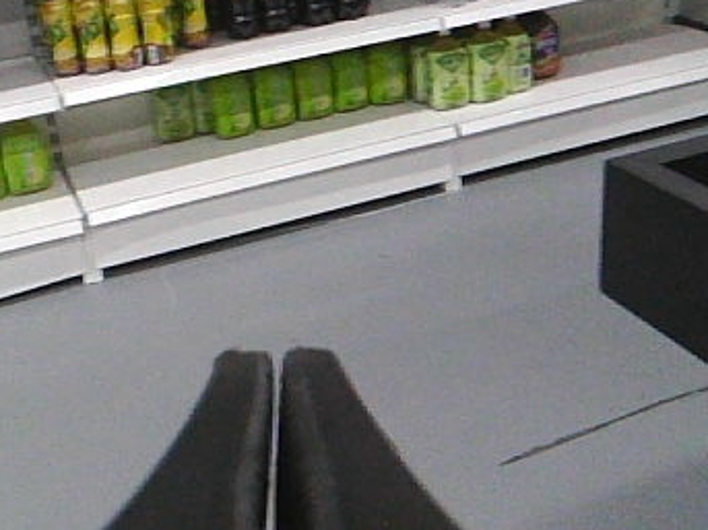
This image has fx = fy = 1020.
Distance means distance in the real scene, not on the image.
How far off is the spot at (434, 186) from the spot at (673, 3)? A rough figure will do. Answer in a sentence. My estimate is 4 feet.
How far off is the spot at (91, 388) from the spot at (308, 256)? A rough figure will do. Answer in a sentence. My estimate is 2 feet.
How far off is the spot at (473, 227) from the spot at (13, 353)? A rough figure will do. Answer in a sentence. My estimate is 3 feet.
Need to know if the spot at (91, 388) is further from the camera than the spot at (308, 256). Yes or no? No.
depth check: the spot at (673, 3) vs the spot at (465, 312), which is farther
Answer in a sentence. I think the spot at (673, 3).
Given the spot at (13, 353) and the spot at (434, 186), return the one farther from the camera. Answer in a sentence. It's the spot at (434, 186).
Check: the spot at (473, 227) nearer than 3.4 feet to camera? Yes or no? No.
